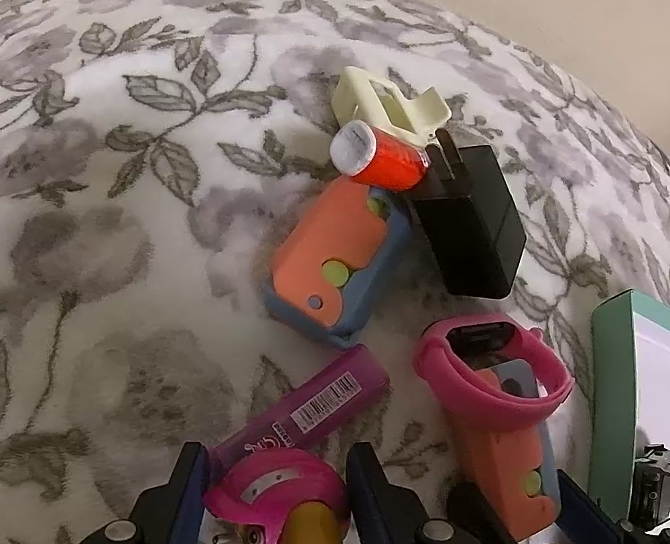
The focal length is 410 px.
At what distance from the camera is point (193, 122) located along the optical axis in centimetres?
18.9

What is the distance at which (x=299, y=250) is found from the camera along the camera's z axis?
14.6cm

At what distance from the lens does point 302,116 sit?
0.670 ft

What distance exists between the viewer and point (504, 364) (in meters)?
0.15

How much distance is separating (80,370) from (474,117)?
0.25 metres

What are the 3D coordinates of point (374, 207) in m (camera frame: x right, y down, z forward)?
(0.016, -0.026, 0.163)

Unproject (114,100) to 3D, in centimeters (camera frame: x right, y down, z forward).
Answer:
(-11.3, -9.9, 18.8)

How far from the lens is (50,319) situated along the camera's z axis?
13.2 centimetres

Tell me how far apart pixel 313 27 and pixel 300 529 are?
28.5 cm

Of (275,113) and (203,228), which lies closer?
(203,228)

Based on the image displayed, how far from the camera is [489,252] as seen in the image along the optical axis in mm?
149

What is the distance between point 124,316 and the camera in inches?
5.52

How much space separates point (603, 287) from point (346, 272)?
0.547 ft

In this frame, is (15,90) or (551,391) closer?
(551,391)

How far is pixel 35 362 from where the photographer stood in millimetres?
123

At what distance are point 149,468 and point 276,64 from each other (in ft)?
0.71

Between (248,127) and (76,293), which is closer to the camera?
(76,293)
